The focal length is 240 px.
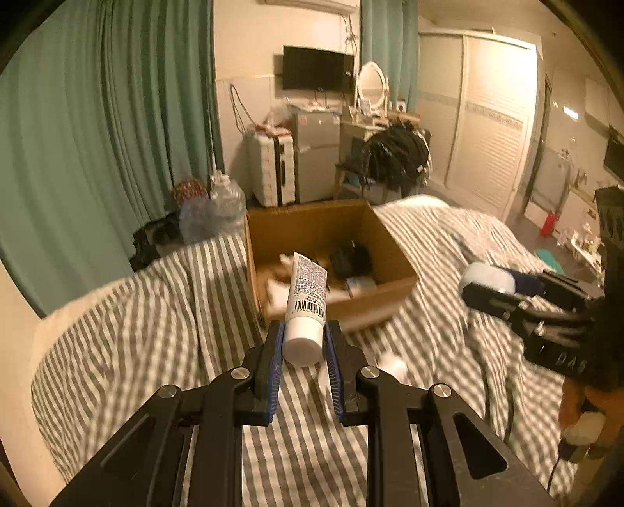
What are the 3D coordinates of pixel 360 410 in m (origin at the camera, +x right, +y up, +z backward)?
(0.018, -0.044, -0.063)

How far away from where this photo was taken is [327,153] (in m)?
1.833

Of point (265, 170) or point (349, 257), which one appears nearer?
point (349, 257)

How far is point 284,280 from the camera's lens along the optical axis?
0.407 metres

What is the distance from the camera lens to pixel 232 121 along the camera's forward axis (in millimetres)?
1679

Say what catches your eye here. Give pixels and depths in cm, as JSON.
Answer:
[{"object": "open cardboard box", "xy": [390, 286], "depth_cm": 28.1}, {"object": "suitcase", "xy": [269, 169], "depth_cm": 166.9}, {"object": "grey-and-white checked cover", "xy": [156, 331], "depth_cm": 25.5}, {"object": "white tube", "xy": [305, 304], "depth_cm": 12.5}, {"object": "case", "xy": [488, 277], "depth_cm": 14.2}, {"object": "white bottle", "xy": [391, 365], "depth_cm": 28.9}]

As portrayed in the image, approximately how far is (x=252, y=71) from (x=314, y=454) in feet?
7.415

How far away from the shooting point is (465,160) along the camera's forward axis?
1.930 m

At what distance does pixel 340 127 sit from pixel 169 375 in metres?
2.204

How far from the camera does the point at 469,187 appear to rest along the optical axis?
200.8 cm

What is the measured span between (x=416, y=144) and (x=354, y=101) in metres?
1.121

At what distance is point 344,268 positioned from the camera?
39.8cm

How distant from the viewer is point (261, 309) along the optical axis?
0.254 metres

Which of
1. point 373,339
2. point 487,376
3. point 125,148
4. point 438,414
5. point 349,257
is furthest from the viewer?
point 125,148

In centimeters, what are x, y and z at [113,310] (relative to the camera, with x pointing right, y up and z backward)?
(-27.0, -6.2, -25.9)

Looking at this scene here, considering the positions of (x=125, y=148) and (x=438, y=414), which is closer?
(x=438, y=414)

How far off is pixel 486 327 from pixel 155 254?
1733mm

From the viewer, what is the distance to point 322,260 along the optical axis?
1.457ft
